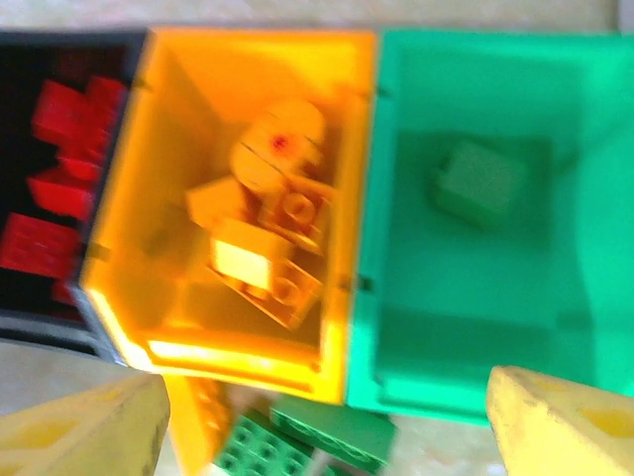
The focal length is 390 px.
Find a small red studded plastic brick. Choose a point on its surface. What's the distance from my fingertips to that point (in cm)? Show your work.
Where the fingertips would meet: at (326, 389), depth ≈ 9.3 cm
Small red studded plastic brick: at (38, 247), depth ≈ 23.0 cm
Ahead = object depth - fingertip depth = 23.0 - 9.3 = 13.7 cm
Right of the fingertips ≈ -17.2 cm
Down from the fingertips ≈ -3.1 cm
Distance = √(ahead² + right² + down²) = √(13.7² + (-17.2)² + (-3.1)²) = 22.2 cm
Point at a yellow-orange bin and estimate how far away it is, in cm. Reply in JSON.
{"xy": [172, 317], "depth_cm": 23.6}
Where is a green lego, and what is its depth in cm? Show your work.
Pixel: (358, 436)
Edges: (270, 413), (388, 448)
Apparent size = √((388 - 270)² + (448 - 413)²) = 123 px
Physical size ≈ 6.3 cm
Depth = focal length · physical size / apparent size = 390 · 6.3 / 123 = 20.0 cm
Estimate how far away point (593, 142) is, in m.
0.191
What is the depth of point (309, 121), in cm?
22.8
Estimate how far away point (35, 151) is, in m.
0.266
